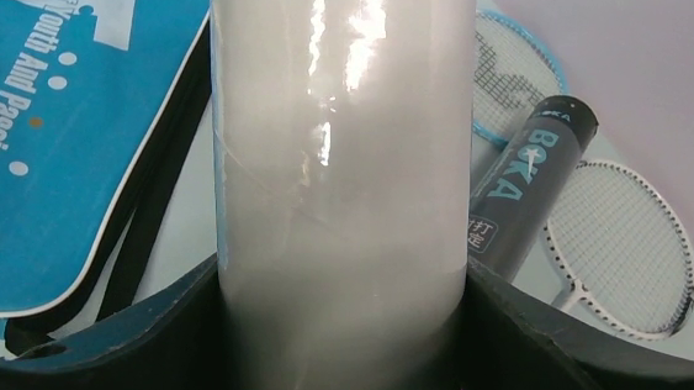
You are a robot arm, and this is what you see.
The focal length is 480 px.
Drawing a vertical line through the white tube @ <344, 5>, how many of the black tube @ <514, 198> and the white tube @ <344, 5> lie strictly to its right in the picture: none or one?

one

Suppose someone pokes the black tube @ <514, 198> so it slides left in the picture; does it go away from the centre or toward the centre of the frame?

toward the centre

